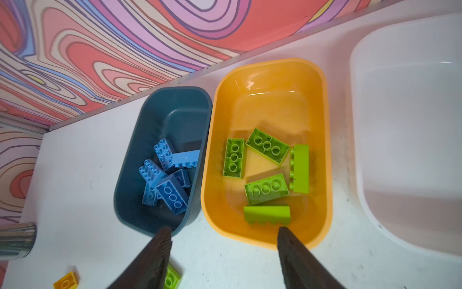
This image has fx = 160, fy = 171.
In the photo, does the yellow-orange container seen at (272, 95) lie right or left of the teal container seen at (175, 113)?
right

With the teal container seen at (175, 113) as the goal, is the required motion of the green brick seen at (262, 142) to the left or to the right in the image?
left

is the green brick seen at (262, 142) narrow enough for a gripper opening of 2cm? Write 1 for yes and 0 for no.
0

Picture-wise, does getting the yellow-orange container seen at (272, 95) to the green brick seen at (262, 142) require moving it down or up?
down

